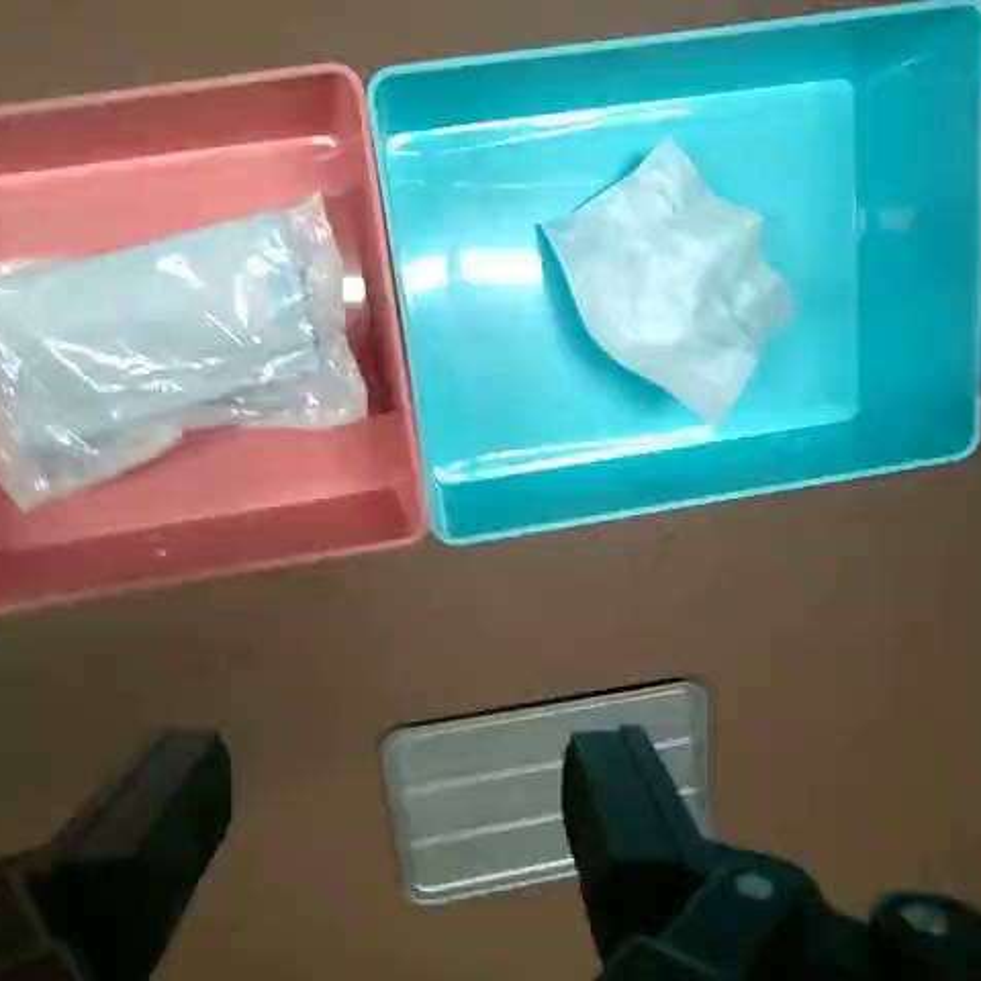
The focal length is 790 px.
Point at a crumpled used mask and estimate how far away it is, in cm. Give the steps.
Location: (669, 287)
Endpoints: (586, 200), (761, 354)
Size in the image = √((761 - 586)² + (354 - 200)²) = 233 px
Physical size ≈ 14.0 cm
Distance = focal length × physical size / size in the image = 790 × 14.0 / 233 = 47.5 cm
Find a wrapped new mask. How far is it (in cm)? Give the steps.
Location: (148, 348)
Endpoints: (127, 248), (169, 448)
Size in the image = √((169 - 127)² + (448 - 248)²) = 204 px
Physical size ≈ 11.4 cm
Distance = focal length × physical size / size in the image = 790 × 11.4 / 204 = 44.1 cm
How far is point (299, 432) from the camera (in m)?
0.503
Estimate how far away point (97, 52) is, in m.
0.443
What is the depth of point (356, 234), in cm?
47.1
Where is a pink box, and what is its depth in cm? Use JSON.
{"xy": [97, 174], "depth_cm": 45.7}
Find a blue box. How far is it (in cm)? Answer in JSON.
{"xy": [689, 481], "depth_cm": 47.2}
